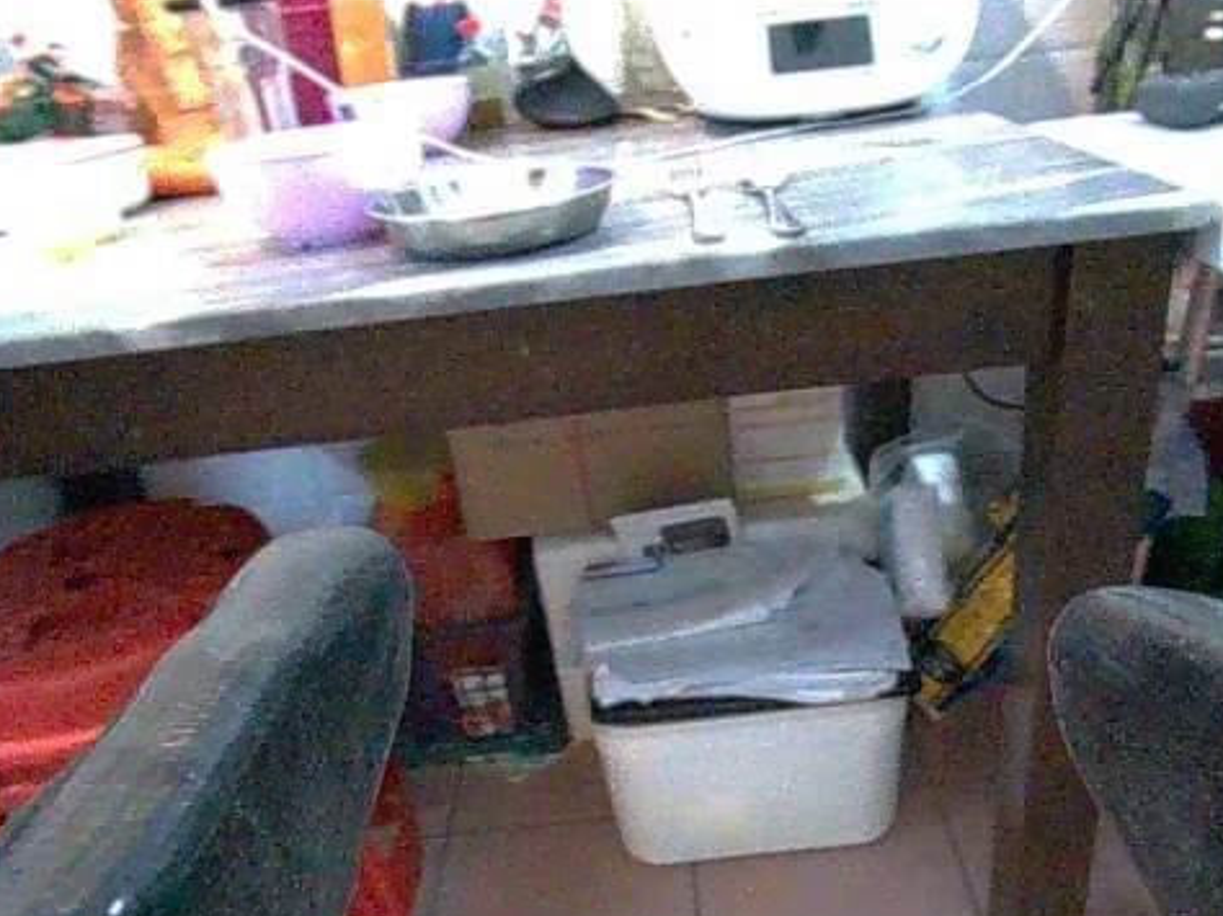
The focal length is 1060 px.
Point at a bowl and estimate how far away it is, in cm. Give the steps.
Location: (545, 215)
Endpoints: (381, 220), (607, 198)
Apparent span = √((607 - 381)² + (220 - 198)²) = 227 px
Physical span ≈ 13.1 cm
Depth = focal length × physical span / apparent span = 1060 × 13.1 / 227 = 61.2 cm
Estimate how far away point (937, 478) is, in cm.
122.7
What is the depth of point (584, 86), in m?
1.082
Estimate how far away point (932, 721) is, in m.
1.332
